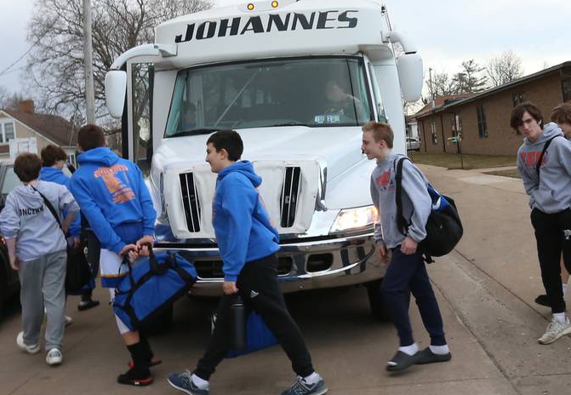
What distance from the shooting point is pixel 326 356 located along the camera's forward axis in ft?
16.6

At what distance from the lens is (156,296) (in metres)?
4.57

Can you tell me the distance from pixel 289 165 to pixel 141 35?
39.9 metres

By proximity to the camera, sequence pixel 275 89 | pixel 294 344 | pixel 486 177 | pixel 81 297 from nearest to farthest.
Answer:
pixel 294 344 → pixel 275 89 → pixel 81 297 → pixel 486 177

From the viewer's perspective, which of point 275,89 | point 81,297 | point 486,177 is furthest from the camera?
point 486,177

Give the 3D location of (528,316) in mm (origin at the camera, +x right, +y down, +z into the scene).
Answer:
(2050, 1003, 5609)

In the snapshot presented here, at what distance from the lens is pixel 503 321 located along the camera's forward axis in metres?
5.56

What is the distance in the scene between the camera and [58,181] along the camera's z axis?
627 centimetres

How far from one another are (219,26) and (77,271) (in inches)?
105

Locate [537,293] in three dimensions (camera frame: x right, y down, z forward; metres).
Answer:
(2.38, 0.90, 6.27)

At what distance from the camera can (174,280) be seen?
4.59 metres

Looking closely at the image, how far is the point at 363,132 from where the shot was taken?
4.52 meters

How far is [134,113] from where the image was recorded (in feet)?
21.8

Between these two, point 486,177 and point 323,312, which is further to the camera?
point 486,177

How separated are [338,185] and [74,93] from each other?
38433 millimetres

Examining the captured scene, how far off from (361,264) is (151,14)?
40.5 meters

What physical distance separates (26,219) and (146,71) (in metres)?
2.07

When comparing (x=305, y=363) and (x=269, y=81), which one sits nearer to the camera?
(x=305, y=363)

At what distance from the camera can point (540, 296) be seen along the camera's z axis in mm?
5713

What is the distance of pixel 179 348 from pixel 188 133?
76.4 inches

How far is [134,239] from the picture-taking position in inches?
187

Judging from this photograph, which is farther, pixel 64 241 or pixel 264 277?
pixel 64 241

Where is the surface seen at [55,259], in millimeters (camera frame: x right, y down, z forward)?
(-1906, 511, 5496)
